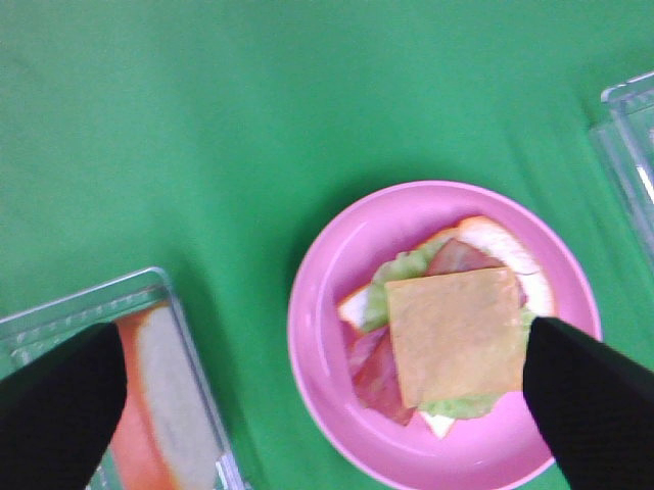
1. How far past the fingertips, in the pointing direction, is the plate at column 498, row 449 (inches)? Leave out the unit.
6.4
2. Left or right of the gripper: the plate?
right
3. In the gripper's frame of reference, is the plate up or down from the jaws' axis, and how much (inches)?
down: 7.6
